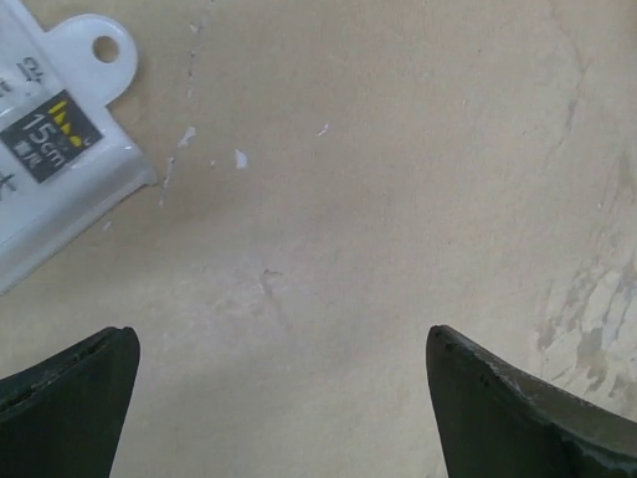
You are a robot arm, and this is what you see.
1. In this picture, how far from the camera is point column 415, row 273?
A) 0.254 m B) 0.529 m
A) 0.254 m
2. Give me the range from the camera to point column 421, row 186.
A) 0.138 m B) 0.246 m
B) 0.246 m
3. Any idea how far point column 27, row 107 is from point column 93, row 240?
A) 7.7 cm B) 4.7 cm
B) 4.7 cm
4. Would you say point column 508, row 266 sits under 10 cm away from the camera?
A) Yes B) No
B) No
